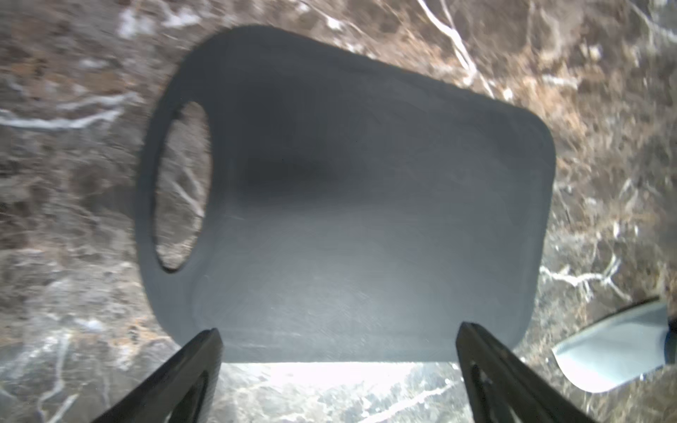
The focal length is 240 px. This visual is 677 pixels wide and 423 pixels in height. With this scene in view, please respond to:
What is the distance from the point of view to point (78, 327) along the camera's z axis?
0.141 meters

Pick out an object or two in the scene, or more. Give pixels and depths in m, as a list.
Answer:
- board (365, 201): 0.176 m

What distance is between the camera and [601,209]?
0.769 ft

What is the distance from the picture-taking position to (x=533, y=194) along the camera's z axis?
212 mm

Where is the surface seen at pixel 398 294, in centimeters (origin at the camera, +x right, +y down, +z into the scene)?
(5.0, 6.5, 18.6)

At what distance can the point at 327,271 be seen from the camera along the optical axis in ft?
0.566

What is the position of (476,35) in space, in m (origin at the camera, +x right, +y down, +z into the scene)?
(0.116, -0.130, 0.192)

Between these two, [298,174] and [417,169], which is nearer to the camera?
[298,174]

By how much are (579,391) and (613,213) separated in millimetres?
173

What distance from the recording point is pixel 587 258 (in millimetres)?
234

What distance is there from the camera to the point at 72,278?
0.139m

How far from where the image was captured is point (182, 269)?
0.151 meters

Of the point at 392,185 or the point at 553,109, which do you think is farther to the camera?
the point at 553,109

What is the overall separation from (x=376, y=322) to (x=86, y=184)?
0.207 meters

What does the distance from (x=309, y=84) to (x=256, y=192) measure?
7.8 cm

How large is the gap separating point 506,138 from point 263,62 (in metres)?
0.201

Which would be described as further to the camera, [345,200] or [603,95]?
[603,95]

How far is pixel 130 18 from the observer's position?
0.139 metres
